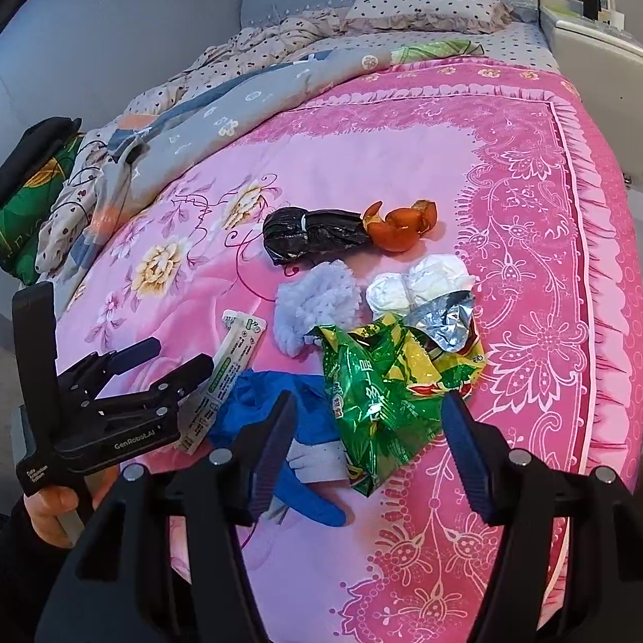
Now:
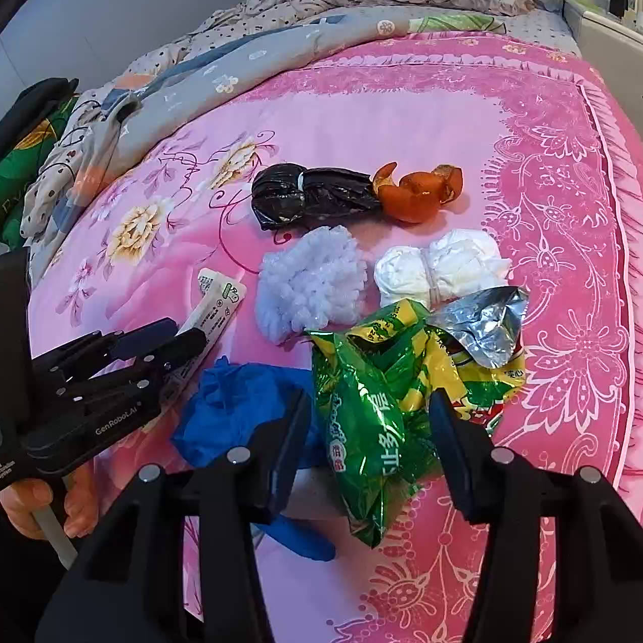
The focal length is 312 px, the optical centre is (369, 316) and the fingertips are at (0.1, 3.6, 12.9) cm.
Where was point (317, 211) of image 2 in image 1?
[319, 248]
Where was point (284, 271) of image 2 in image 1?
[297, 297]
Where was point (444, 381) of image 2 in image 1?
[420, 366]
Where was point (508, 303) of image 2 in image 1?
[462, 303]
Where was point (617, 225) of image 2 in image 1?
[578, 234]
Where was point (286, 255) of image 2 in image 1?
[297, 285]
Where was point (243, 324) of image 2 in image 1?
[264, 343]
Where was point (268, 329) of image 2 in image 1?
[285, 344]
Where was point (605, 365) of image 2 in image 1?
[565, 355]
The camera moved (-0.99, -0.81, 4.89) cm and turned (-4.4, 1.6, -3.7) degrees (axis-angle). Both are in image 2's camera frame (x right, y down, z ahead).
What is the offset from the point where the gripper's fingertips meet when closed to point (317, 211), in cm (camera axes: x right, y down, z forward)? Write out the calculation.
Match in image 1: (319, 248)
Lens distortion: small
With the camera's turn undone = (319, 248) rotated by (4.4, -1.6, 3.7) degrees = (314, 219)
Disparity in y = 219 - 211 = 8 px, too small to triangulate
Depth ≈ 21.9 cm
Right of the camera ≈ -3.8 cm
Down from the camera ≈ -7.8 cm
From the fingertips = (right, down, depth) - fingertips = (-3.8, -7.8, 21.9) - (0.1, 3.6, 12.9) = (-3.9, -11.4, 9.0) cm
If I closed now, would that point be between the fingertips? no
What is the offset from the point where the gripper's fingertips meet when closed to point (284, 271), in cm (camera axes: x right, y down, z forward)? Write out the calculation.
Match in image 1: (297, 297)
Lens distortion: small
With the camera's turn undone = (297, 297) rotated by (4.4, -1.6, 3.7) degrees = (289, 268)
Disparity in x = 289 - 284 = 5 px, too small to triangulate
Depth ≈ 15.0 cm
Right of the camera = (x - centre x) * depth / focal length = (284 - 369) * 15.0 / 312 = -4.1 cm
Down from the camera = (y - centre y) * depth / focal length = (271 - 316) * 15.0 / 312 = -2.2 cm
From the fingertips = (right, down, depth) - fingertips = (-4.1, -2.2, 15.0) - (0.1, 3.6, 12.9) = (-4.2, -5.8, 2.1) cm
If I closed now, would that point be between the fingertips? no
